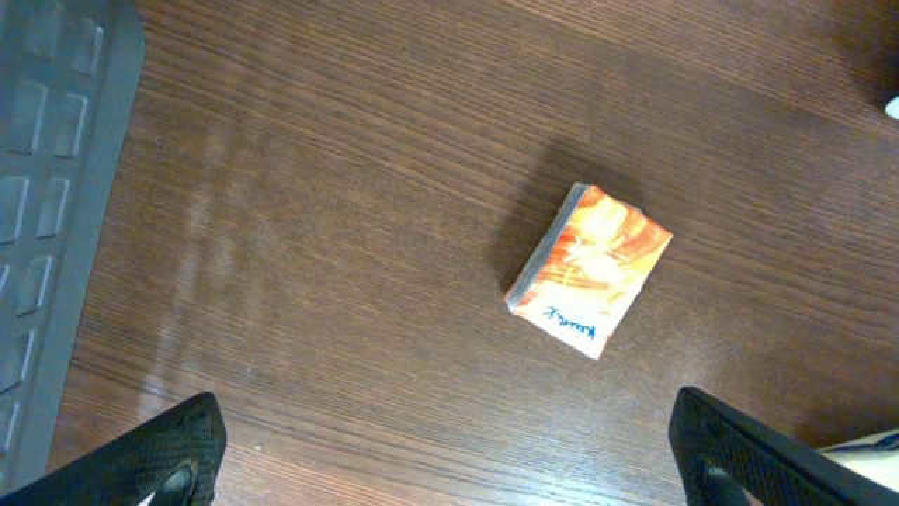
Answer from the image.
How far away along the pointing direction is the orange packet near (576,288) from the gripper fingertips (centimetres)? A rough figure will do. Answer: 12 cm
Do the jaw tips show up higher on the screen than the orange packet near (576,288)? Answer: no
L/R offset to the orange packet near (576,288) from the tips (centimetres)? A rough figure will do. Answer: 6 cm right
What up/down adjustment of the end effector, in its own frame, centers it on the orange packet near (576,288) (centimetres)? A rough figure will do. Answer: 4 cm down
